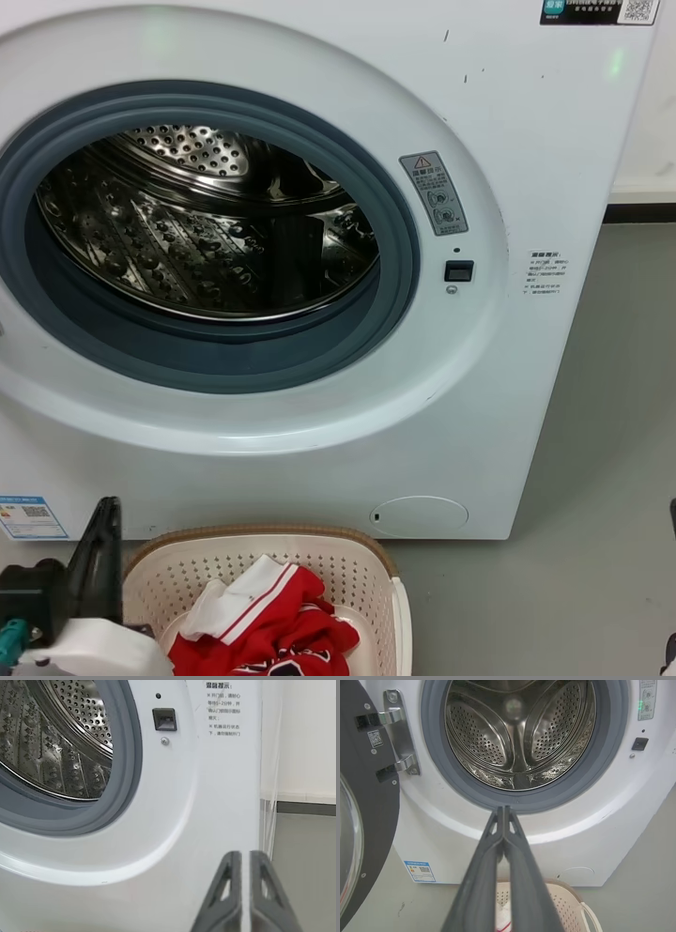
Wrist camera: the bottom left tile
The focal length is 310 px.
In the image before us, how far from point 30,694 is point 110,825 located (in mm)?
478

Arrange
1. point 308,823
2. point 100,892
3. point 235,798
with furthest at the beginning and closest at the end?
point 308,823 → point 100,892 → point 235,798

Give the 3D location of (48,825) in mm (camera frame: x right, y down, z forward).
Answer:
(-165, 30, 483)

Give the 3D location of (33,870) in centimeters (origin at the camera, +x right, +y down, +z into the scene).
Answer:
(-21.3, 10.5, 54.5)

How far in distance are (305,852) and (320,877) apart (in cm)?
10.3

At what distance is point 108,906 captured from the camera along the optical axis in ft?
1.71

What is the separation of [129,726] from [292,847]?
0.66 m

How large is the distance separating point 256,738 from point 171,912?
0.31 meters

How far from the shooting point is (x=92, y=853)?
1.605ft

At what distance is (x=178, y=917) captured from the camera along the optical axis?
0.48 m

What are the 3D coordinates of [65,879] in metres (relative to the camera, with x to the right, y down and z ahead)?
(-0.159, 0.117, 0.523)

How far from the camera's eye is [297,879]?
2.396 ft

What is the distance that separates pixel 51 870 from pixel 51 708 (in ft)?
1.47

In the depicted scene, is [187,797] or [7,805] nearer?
[187,797]

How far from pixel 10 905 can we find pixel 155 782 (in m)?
0.42

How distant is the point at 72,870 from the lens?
0.52 metres

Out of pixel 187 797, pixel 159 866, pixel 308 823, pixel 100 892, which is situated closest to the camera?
pixel 187 797

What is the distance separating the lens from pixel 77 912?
562 mm

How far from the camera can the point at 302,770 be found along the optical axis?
2.895 feet

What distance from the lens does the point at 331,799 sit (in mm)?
886

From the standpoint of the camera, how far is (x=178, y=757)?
35.0 centimetres

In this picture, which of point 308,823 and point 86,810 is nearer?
point 86,810

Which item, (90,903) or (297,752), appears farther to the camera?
(297,752)
